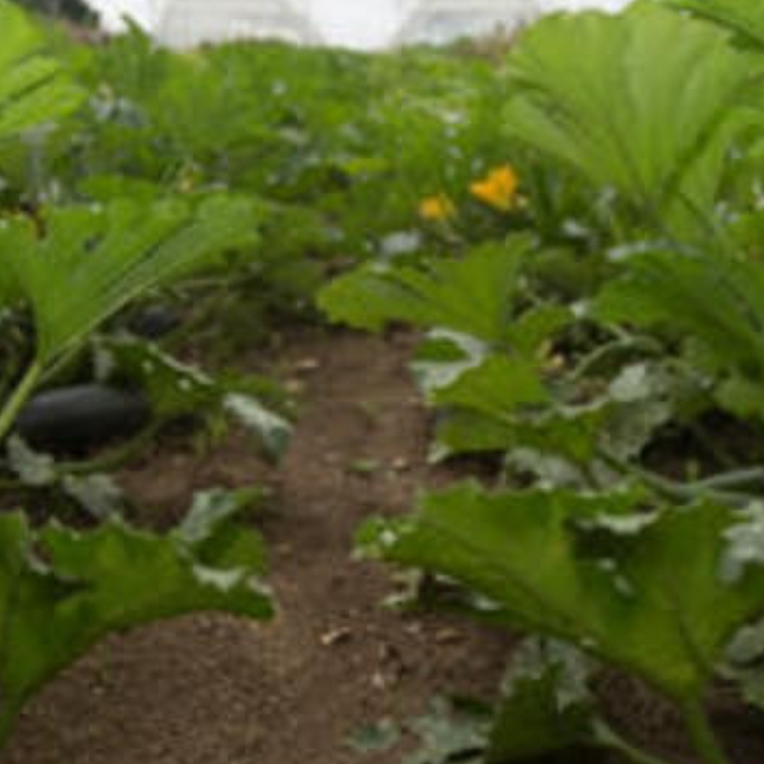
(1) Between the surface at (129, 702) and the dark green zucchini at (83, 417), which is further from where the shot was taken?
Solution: The dark green zucchini at (83, 417)
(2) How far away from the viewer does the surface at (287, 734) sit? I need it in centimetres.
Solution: About 179.7cm
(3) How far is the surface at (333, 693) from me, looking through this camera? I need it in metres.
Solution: About 1.877m
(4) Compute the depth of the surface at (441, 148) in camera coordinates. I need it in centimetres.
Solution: About 324.5cm
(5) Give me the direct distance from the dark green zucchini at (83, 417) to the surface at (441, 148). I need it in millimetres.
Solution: About 1071mm
